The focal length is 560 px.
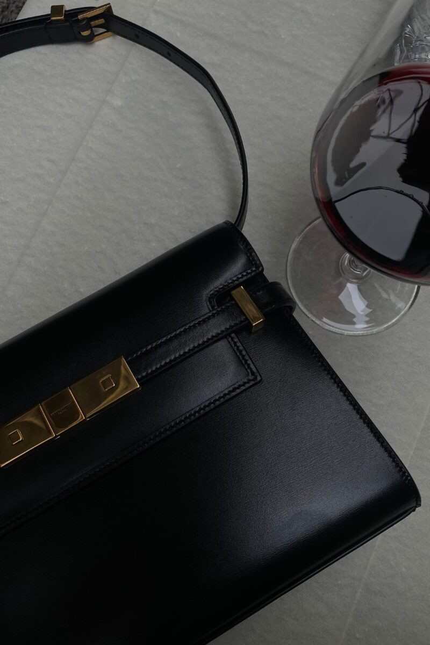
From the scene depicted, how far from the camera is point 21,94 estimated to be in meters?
0.58

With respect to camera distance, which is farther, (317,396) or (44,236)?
(44,236)

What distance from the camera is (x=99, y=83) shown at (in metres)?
0.58

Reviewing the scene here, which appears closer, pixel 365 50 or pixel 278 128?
pixel 365 50

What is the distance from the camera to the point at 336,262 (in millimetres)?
551

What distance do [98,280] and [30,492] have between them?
0.22 meters

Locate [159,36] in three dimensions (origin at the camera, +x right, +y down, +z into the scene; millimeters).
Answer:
(-56, -290, 567)

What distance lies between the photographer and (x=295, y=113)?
569 mm

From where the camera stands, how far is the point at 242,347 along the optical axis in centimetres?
40

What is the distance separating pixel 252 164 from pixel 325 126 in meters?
0.20

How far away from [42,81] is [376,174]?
0.40 m

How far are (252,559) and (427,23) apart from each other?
0.47 metres

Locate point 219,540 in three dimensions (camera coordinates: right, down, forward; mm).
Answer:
(3, 149, 381)

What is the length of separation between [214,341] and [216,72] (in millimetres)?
326

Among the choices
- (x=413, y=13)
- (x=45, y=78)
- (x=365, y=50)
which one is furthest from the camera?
(x=45, y=78)

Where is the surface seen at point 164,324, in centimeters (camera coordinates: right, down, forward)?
(-4, 0, 40)

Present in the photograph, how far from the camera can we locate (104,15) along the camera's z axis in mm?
557

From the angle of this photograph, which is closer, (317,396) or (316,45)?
(317,396)

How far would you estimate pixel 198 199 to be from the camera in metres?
0.55

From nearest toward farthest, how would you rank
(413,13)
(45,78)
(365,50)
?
(365,50)
(413,13)
(45,78)

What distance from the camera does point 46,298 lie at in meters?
0.53

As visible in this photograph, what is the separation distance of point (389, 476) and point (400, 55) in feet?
1.11

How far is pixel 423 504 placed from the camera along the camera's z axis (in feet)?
1.64
